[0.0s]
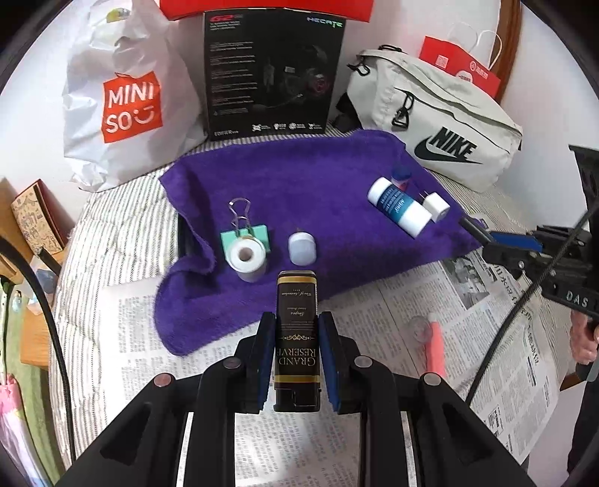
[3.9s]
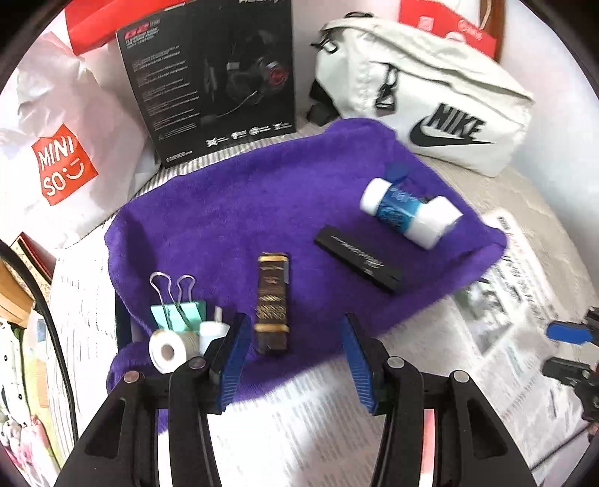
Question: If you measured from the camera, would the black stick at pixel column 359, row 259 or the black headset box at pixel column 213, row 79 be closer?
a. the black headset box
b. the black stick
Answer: b

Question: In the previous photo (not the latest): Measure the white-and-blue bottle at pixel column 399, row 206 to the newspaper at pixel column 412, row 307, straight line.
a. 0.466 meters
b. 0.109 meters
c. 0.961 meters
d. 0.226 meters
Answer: b

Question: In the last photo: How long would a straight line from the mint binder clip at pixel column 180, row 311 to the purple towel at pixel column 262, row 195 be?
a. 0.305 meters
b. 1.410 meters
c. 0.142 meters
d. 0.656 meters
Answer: c

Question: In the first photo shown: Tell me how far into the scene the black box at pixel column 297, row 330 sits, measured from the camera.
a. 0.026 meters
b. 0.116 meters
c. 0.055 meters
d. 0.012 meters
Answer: b

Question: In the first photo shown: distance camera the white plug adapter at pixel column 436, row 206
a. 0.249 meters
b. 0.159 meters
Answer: a

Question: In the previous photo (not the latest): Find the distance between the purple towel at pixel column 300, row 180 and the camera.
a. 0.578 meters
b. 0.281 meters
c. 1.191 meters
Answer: b

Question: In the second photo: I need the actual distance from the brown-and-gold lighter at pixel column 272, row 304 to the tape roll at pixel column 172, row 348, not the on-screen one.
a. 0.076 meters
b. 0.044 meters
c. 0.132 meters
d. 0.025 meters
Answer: a

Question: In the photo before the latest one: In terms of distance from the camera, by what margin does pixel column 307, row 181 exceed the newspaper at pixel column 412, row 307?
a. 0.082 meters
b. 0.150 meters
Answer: a

